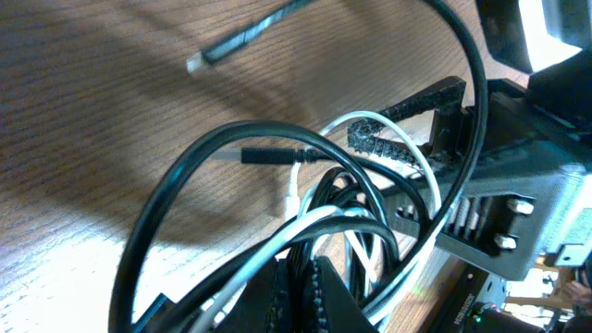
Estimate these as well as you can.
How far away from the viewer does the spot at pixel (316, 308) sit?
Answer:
approximately 0.067 m
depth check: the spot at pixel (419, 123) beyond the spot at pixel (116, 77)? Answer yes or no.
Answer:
yes
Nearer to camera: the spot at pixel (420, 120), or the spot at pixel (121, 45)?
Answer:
the spot at pixel (121, 45)
